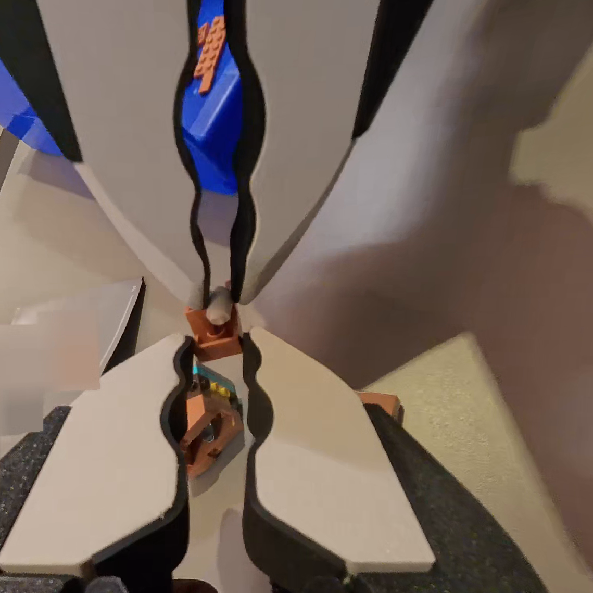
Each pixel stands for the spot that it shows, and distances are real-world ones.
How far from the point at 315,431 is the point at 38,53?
0.295 ft

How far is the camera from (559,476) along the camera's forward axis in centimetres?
13.8

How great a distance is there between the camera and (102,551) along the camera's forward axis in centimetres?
5.4

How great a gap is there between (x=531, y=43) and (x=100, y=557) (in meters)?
0.248

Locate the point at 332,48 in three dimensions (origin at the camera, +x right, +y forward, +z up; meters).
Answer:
(0.005, 0.096, 0.048)

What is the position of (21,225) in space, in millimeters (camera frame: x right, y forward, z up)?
(-238, 337, 60)

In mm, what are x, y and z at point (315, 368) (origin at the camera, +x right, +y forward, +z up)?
(4, 108, -19)

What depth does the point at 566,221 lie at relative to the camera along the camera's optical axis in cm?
17.6

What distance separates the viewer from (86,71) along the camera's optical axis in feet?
0.271

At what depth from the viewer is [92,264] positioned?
0.276 m

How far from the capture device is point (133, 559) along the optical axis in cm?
5.8

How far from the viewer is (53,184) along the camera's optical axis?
1.127 feet

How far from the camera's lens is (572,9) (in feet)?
0.713

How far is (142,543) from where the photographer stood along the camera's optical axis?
2.28 inches

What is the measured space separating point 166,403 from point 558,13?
0.230 meters
